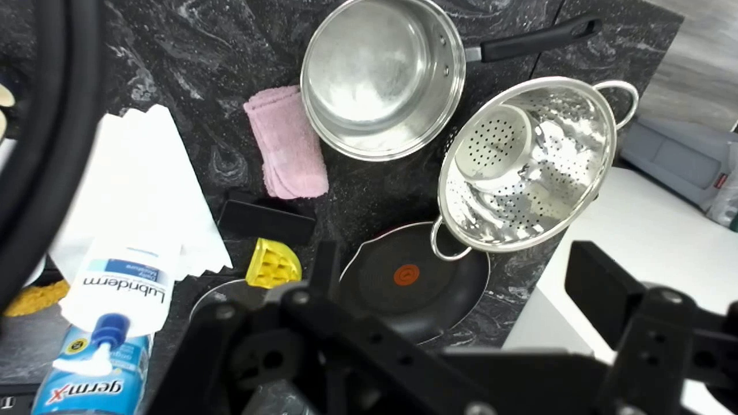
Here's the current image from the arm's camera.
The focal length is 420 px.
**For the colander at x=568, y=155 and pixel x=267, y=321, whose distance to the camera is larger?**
colander at x=568, y=155

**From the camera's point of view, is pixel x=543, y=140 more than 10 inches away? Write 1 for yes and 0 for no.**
1

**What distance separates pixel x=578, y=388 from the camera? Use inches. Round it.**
3

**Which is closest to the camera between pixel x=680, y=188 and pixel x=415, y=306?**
pixel x=415, y=306

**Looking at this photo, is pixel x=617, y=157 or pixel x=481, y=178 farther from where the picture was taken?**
pixel x=617, y=157

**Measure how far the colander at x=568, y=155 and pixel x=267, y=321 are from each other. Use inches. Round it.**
21

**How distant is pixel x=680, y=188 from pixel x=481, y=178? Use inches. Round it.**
65

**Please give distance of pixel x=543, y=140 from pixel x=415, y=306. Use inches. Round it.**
14

